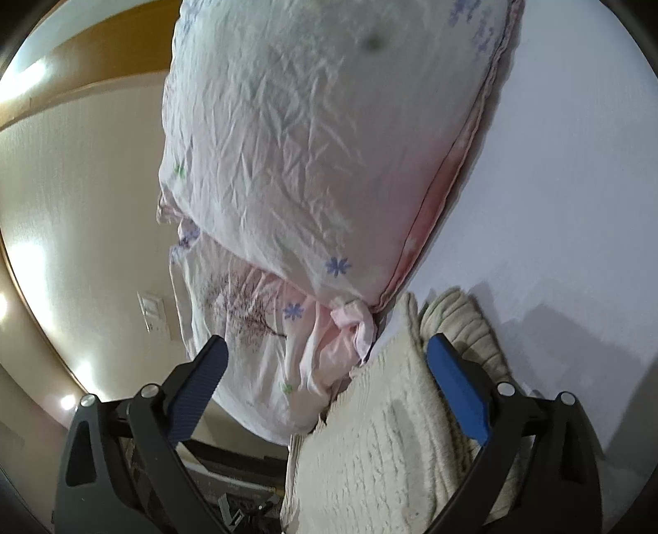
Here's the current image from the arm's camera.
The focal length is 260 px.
Check whether the distance from the camera to pixel (394, 256) is below 8 cm.
no

What's nearer the camera in this picture, pixel (503, 281) or pixel (345, 130)?
pixel (503, 281)

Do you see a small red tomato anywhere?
no

Tell me how far into the scene the switch at (154, 313) sits, measured from the camera. Measure in cm.
50.7

